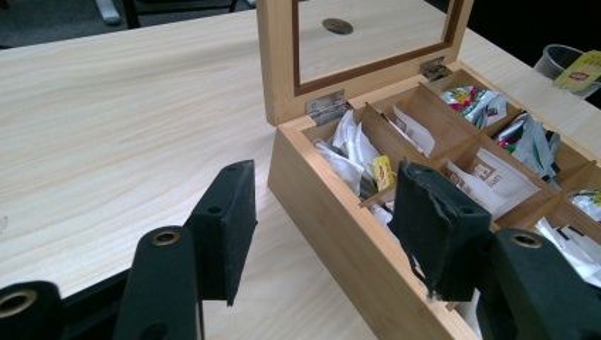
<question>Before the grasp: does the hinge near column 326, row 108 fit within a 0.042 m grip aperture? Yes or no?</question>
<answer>Yes.</answer>
